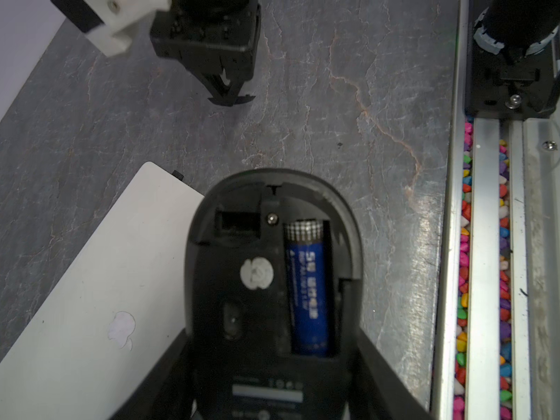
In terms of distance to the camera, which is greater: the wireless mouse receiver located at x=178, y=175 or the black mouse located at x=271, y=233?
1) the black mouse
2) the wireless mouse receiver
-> 2
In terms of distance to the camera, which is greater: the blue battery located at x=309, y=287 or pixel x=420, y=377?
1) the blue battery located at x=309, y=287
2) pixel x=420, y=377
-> 2
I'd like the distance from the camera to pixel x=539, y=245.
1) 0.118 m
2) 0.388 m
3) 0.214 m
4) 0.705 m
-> 3
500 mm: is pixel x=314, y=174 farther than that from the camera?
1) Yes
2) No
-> 2
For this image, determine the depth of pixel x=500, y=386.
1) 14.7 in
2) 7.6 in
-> 2
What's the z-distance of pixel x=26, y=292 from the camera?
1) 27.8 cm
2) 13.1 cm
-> 1
